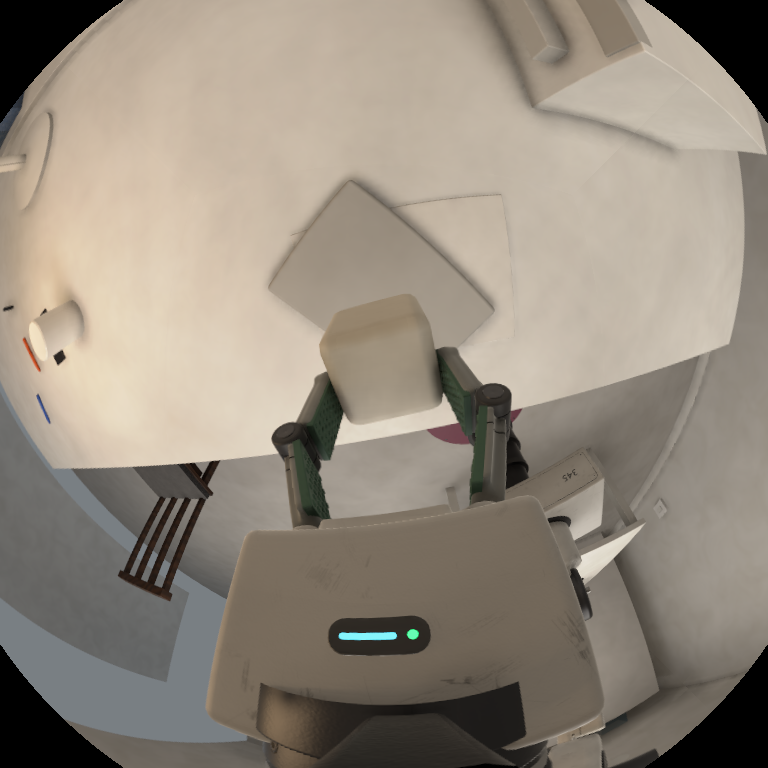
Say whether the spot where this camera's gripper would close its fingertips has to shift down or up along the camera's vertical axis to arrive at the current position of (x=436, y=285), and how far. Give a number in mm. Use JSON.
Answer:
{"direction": "up", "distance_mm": 127}

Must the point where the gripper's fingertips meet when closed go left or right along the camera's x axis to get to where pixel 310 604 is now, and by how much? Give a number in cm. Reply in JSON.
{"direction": "left", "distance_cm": 1.8}

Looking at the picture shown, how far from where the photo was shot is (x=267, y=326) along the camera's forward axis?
0.376 m

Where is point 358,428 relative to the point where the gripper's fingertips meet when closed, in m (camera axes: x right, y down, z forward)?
(-0.047, 0.076, 0.318)

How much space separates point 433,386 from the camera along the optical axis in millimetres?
146

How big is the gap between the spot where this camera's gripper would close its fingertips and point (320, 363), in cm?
27.2

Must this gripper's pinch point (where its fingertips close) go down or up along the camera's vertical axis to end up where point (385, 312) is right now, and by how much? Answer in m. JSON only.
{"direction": "up", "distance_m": 0.038}

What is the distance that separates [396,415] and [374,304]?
0.067 metres

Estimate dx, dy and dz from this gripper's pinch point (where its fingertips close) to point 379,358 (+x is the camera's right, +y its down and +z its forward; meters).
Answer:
(-0.005, -0.013, -0.022)

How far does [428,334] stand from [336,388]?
55 mm

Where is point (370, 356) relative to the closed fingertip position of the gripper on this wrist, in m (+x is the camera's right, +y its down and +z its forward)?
(-0.009, -0.014, -0.023)

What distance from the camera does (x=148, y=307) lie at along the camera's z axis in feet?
1.127

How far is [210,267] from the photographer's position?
1.062 ft

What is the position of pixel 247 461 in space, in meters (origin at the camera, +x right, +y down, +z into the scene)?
(-0.877, 0.498, 1.603)

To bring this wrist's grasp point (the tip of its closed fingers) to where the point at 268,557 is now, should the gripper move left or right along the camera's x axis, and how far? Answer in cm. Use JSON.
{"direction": "left", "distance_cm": 3.1}

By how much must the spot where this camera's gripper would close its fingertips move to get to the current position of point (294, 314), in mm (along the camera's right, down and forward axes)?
(-128, -98, 211)

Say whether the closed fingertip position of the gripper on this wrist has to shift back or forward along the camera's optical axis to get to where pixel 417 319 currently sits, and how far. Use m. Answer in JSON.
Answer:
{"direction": "back", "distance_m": 0.029}

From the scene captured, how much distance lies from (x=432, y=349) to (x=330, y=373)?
5.3 cm

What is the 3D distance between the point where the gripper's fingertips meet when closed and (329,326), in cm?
4.7

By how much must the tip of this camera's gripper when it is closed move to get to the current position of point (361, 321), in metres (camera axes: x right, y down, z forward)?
(-0.014, -0.033, -0.019)
